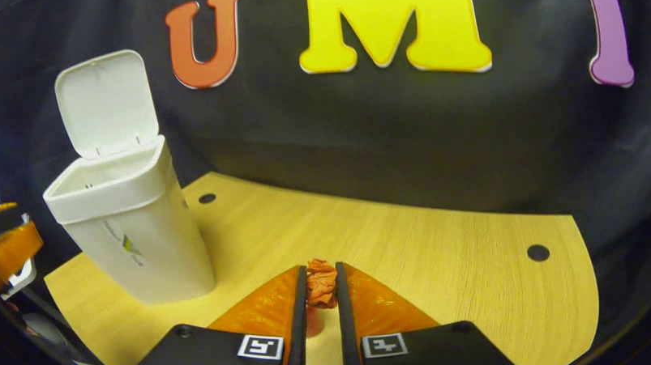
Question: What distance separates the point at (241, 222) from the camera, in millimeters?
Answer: about 605mm

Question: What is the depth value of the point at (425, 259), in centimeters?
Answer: about 46cm

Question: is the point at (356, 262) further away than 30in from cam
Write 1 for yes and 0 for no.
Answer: 0

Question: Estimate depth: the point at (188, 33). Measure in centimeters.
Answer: about 52cm

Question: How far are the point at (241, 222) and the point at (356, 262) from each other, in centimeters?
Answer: about 30cm

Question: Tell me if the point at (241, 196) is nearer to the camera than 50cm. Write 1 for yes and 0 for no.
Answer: 0

